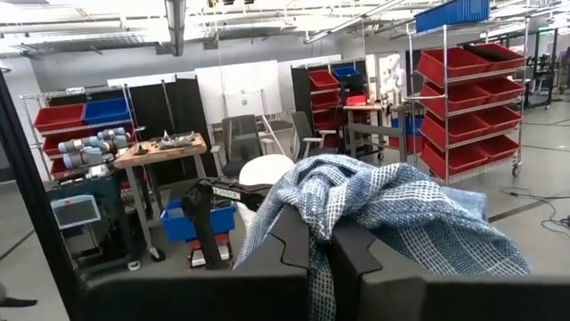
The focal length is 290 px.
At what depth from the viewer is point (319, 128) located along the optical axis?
4.571 meters

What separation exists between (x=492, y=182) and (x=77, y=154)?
418.5 cm

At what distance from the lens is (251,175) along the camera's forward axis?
1.921m

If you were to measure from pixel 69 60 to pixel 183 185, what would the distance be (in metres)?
3.265

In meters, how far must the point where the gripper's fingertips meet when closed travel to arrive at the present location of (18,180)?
0.842

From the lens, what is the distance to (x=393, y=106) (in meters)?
3.508

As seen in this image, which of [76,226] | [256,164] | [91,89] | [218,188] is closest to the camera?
[218,188]

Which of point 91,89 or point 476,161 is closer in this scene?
point 476,161

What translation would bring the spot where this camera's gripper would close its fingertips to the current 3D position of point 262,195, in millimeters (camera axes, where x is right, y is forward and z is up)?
(-66, 564, -59)

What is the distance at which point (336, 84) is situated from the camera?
4.675 metres

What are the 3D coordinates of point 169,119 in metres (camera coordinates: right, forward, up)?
(-1.739, 4.290, 0.650)

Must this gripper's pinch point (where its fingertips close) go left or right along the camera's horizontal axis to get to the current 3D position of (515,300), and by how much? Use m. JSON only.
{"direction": "right", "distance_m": 0.018}

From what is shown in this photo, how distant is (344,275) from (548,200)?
3678mm

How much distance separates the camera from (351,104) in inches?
172.50

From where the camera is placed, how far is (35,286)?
2.457 metres

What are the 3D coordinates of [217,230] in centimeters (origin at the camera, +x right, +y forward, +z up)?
(-55.3, 233.1, -54.8)

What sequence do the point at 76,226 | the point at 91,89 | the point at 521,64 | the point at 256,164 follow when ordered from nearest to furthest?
the point at 256,164 → the point at 76,226 → the point at 521,64 → the point at 91,89

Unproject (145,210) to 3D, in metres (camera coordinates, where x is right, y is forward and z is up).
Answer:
(-1.356, 2.768, -0.465)

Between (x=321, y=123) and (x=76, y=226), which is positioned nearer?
(x=76, y=226)

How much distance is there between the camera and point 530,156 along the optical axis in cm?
392.4

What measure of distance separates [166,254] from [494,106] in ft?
12.165

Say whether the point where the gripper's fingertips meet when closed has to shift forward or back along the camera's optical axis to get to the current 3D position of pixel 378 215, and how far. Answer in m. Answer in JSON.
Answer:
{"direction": "back", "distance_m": 0.022}

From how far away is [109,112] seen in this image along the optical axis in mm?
3899

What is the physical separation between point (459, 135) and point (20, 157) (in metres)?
3.262

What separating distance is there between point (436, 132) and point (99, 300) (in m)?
3.356

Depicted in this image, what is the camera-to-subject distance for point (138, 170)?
8.778 ft

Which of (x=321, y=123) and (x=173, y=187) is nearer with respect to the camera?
(x=173, y=187)
